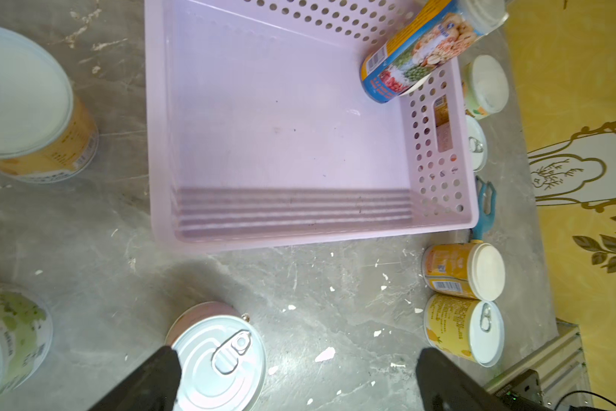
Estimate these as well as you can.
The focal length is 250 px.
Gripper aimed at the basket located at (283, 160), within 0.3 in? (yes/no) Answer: no
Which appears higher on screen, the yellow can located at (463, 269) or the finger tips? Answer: the yellow can located at (463, 269)
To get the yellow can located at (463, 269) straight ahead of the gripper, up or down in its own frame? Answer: down
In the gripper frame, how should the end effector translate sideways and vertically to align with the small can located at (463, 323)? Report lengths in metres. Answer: right 0.209 m and down 0.159 m
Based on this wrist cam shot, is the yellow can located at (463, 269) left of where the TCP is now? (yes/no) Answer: no
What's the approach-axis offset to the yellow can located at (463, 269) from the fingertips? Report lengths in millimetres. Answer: 188 mm
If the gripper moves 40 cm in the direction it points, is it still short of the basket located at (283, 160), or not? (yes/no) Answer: no
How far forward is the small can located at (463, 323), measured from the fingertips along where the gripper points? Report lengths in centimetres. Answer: 15.9 cm
